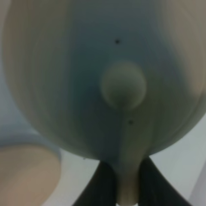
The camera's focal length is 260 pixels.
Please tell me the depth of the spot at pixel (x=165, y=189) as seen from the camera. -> That's 0.086 metres.
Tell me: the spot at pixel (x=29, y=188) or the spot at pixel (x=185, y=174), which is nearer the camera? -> That's the spot at pixel (x=29, y=188).
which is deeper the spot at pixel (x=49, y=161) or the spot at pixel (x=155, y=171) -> The spot at pixel (x=49, y=161), I'd say.
